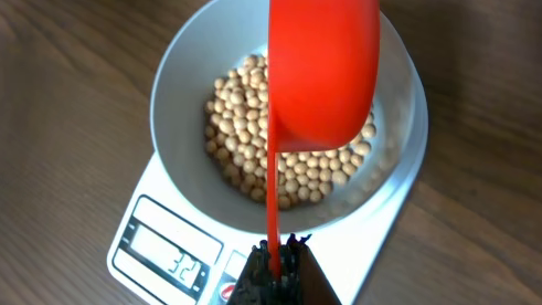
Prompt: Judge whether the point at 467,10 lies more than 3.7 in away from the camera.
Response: yes

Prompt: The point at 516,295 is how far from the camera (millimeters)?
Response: 199 mm or so.

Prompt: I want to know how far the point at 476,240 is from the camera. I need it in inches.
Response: Somewhere near 8.2 in.

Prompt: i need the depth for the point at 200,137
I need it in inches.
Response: 7.9 in from the camera.

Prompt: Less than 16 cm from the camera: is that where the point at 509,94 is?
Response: no

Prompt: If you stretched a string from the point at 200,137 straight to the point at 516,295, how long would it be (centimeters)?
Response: Roughly 19.7 cm.

